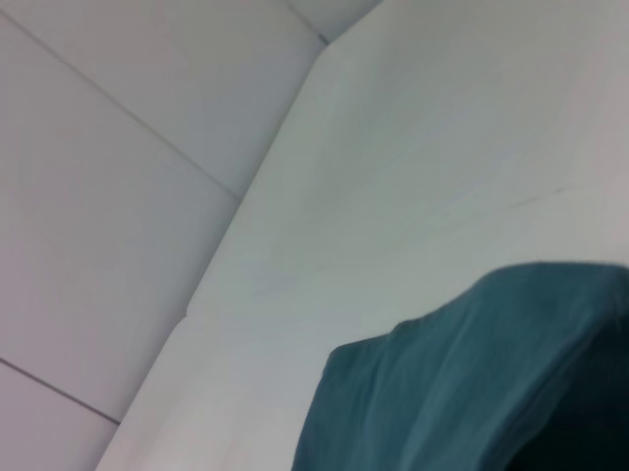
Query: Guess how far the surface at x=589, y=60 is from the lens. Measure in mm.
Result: 455 millimetres
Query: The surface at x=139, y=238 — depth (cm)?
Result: 86.5 centimetres
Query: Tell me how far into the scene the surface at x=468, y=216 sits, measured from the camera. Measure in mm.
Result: 453 millimetres
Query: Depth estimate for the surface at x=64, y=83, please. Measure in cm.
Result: 83.5 centimetres
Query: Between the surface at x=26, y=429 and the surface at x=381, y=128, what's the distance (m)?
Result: 0.565 metres
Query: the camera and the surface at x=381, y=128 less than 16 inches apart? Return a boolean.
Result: false
